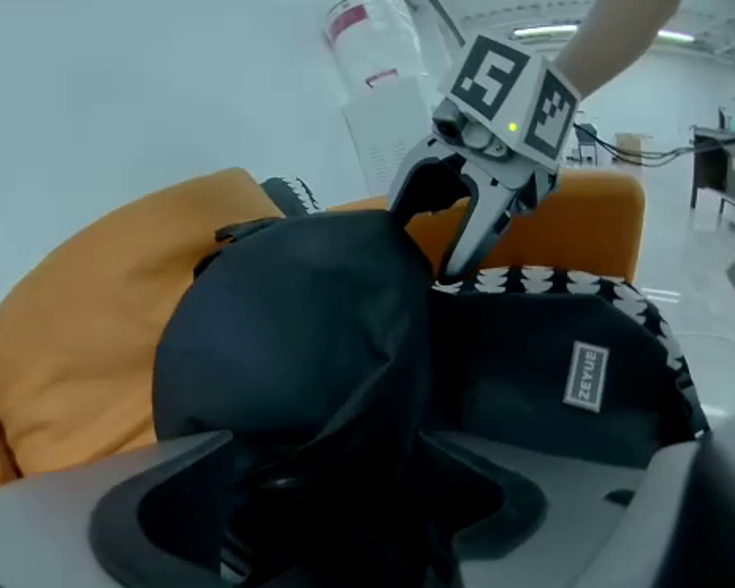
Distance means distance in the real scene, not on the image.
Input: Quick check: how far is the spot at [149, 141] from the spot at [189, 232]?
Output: About 27.8 centimeters
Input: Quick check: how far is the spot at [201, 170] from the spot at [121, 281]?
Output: About 32.7 centimeters
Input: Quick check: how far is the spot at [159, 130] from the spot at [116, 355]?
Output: About 41.4 centimeters
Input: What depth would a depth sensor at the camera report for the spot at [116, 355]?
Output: About 12.9 centimeters
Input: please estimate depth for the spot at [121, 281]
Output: About 14.8 centimeters
